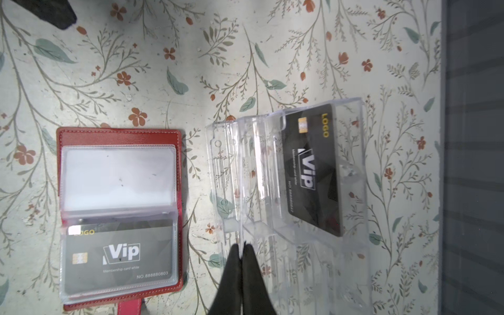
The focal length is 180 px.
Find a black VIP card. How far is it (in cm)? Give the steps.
Pixel: (116, 254)
Opposite edges: (115, 222), (122, 285)
Size in pixels = √((122 - 115)² + (285 - 222)²) = 63 px
True size ≈ 5.5 cm
Depth = focal length · true size / size in pixels = 180 · 5.5 / 63 = 15.7 cm
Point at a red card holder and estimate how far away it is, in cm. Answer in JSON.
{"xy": [71, 136], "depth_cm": 15.8}
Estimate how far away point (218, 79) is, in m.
0.193
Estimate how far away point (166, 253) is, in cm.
17.2
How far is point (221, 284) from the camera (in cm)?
6.6
